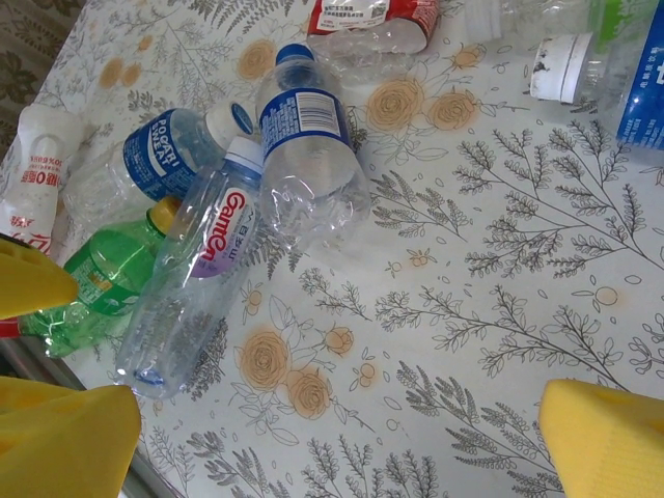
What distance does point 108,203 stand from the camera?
313 millimetres

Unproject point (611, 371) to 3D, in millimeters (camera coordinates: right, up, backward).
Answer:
(129, -57, -187)

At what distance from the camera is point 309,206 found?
0.213 m

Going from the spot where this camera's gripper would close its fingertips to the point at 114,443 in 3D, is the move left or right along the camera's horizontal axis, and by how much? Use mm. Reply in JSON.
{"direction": "left", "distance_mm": 47}

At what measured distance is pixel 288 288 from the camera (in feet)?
0.911

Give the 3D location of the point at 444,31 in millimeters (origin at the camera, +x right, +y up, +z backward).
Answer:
(74, 147, -272)

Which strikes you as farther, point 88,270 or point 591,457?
point 88,270

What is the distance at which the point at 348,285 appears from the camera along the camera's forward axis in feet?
0.848

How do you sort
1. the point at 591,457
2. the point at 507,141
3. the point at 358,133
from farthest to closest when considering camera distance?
the point at 358,133 > the point at 507,141 > the point at 591,457

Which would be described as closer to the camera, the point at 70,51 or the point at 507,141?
the point at 507,141

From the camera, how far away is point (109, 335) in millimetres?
350

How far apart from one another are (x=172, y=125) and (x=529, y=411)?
0.921ft

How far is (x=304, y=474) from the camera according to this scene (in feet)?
0.790

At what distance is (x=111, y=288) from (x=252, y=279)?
0.335 ft

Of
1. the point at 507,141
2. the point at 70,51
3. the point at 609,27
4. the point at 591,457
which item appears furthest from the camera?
the point at 70,51

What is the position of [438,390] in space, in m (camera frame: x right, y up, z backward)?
(0.056, -0.077, -0.219)

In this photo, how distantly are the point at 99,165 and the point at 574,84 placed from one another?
12.54 inches

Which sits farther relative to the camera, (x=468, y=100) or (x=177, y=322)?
(x=177, y=322)

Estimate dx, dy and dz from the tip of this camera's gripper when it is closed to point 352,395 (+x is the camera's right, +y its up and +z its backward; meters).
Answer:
(0.009, -0.052, -0.146)

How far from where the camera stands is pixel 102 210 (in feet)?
1.055

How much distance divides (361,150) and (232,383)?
183mm

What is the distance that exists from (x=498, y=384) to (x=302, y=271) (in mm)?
138

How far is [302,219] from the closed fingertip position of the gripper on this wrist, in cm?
13.6

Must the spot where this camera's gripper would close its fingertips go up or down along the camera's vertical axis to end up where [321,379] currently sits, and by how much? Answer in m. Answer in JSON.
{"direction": "down", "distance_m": 0.045}

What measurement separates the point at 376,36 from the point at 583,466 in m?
0.254

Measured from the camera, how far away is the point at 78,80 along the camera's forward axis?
1.596 feet

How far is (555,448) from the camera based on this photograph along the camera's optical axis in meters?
0.090
